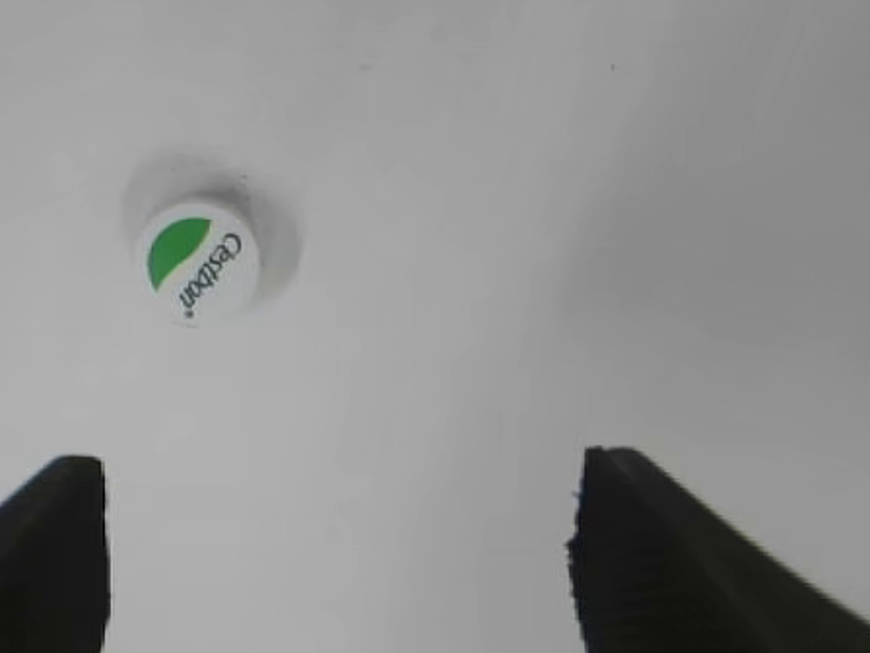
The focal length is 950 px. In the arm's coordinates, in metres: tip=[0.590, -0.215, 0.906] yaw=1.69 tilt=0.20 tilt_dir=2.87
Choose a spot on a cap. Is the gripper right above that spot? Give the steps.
Cap: at (200, 265)
Going straight down, the gripper lands at: (300, 305)
Offset right in the image ~ -0.025 m
Offset up in the image ~ 0.013 m
Image right, in the arm's axes = (cos(yaw), sin(yaw)) = (cos(1.69), sin(1.69)) = (-0.119, 0.993)
Image up, in the arm's axes = (-sin(yaw), cos(yaw)) = (-0.993, -0.119)
Move = offset right * image right + offset up * image up = -0.025 * (-0.119, 0.993) + 0.013 * (-0.993, -0.119) = (-0.010, -0.026) m
New position = tip + move = (0.590, -0.215) + (-0.010, -0.026) = (0.580, -0.241) m
Length of the move = sqrt((-0.010)**2 + (-0.026)**2) = 0.028 m
Lined up (within 0.02 m)? 0.028 >= 0.02, so no
